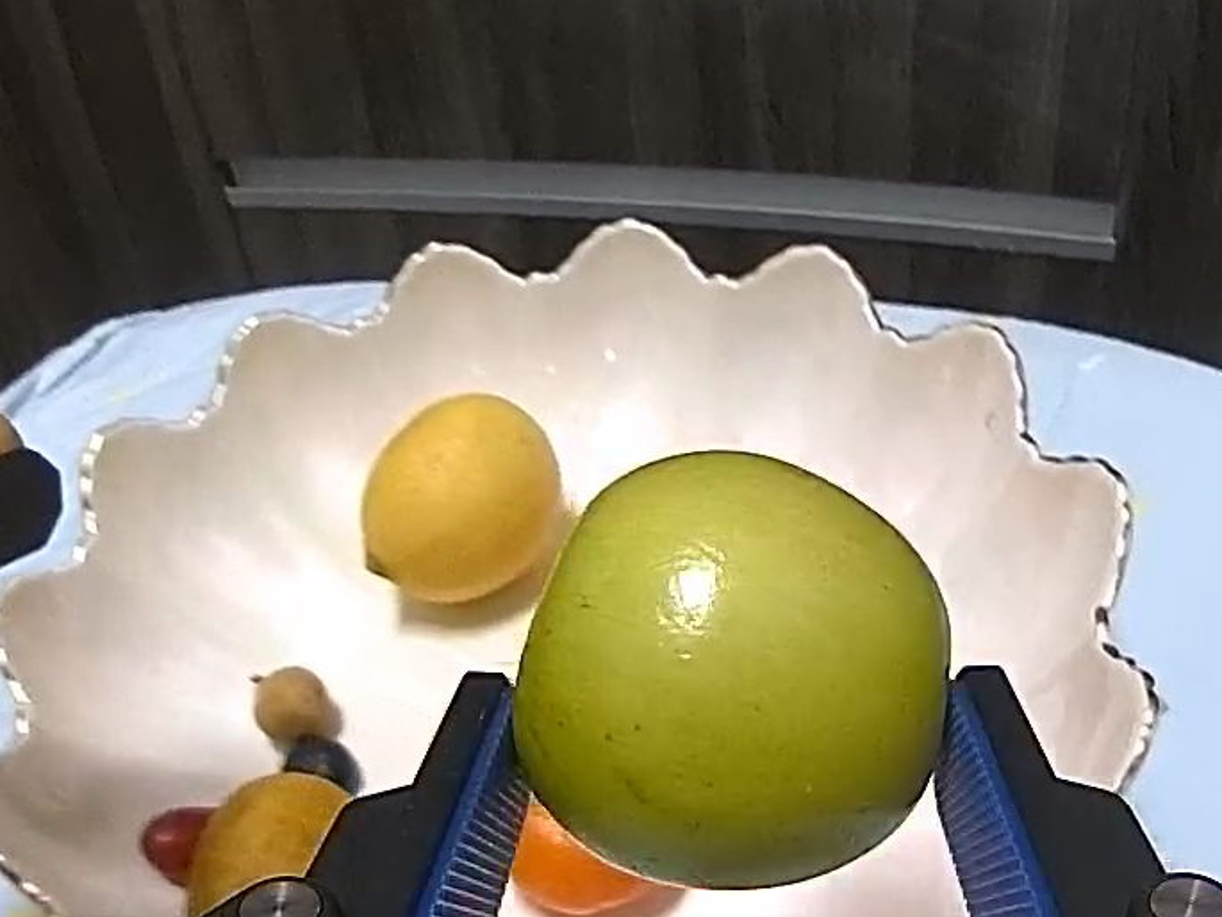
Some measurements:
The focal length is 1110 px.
If the lemon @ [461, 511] is pushed straight away from the green apple, which way does the lemon slide in the image, left or right?
Left
Always grabbing the leftmost remaining item in view, which of the lemon or the green apple gets picked second?
The green apple
